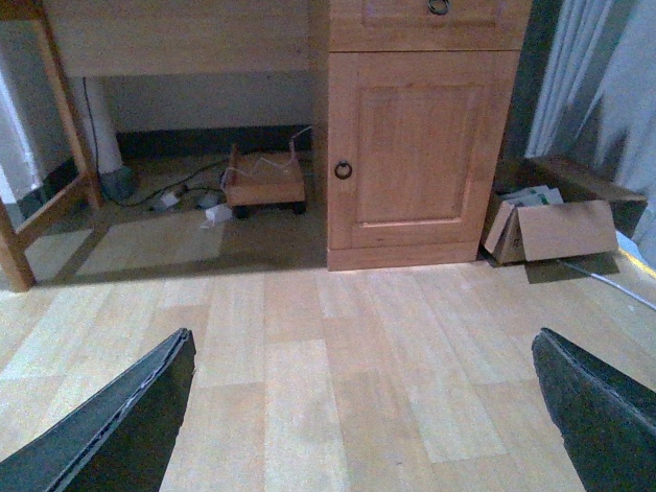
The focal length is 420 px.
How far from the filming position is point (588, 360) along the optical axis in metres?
0.085

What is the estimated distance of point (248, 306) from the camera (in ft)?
3.188

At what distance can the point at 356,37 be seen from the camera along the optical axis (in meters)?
0.841

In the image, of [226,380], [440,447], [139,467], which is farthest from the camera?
[226,380]

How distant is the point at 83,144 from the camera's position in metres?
1.321

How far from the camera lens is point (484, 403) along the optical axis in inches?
28.71

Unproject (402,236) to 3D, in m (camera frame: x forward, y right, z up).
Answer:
(1.087, 0.195, 0.024)

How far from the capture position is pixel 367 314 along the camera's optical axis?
36.97 inches

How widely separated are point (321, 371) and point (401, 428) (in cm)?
18.6

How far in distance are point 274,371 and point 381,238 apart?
45.6 cm

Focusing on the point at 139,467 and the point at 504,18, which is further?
the point at 504,18

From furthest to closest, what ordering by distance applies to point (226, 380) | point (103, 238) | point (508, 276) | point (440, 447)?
point (103, 238) > point (508, 276) > point (226, 380) > point (440, 447)

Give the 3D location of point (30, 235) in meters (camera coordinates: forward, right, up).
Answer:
(1.138, -0.822, 0.029)

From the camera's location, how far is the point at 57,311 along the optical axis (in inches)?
37.99

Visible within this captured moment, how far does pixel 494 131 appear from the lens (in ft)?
3.214

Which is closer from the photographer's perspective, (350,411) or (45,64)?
(350,411)

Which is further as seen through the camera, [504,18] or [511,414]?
[504,18]

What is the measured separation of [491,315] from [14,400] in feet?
3.143

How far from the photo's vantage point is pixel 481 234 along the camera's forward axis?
1113 mm

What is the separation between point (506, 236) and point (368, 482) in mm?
707

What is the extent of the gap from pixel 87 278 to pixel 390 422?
0.865 metres

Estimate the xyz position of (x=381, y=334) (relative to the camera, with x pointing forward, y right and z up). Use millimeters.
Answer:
(885, 115, -189)

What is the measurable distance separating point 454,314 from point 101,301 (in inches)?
32.93
